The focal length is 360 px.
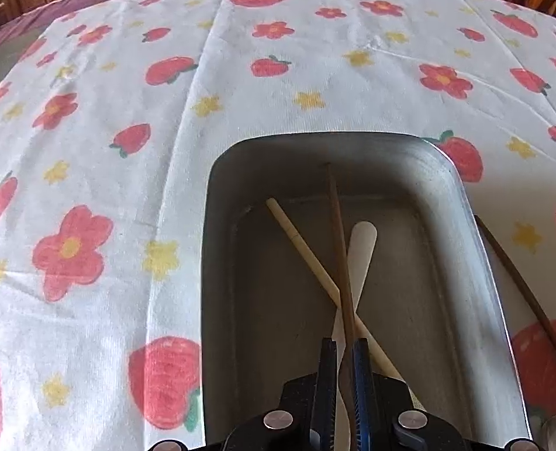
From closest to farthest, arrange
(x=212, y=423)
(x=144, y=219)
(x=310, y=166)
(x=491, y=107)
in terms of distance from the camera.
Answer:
1. (x=212, y=423)
2. (x=310, y=166)
3. (x=144, y=219)
4. (x=491, y=107)

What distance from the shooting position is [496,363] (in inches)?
4.84

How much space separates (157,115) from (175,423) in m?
0.230

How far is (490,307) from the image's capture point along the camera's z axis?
12.9 cm

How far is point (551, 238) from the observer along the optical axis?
0.198m

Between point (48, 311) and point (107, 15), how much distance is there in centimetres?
45.8

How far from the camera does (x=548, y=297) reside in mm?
176

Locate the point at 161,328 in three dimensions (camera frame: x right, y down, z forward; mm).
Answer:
(-65, 54, 184)

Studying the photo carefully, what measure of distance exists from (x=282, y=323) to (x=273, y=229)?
0.056 meters

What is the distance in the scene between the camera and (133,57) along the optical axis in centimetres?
34.2

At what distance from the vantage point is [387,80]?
0.956 ft

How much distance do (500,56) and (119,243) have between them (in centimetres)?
43.0

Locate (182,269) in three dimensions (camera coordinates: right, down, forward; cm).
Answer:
(-5.6, 2.4, 20.2)

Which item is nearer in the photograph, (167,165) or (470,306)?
(470,306)

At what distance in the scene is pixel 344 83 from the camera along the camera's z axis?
0.948ft

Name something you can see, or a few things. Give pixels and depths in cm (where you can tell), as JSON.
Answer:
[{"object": "pale chopstick", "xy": [313, 265], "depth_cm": 18.0}, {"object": "grey metal tray", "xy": [223, 236]}, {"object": "dark brown chopstick", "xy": [339, 236], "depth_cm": 19.4}]

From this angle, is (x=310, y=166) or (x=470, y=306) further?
(x=310, y=166)

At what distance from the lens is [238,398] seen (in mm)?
160
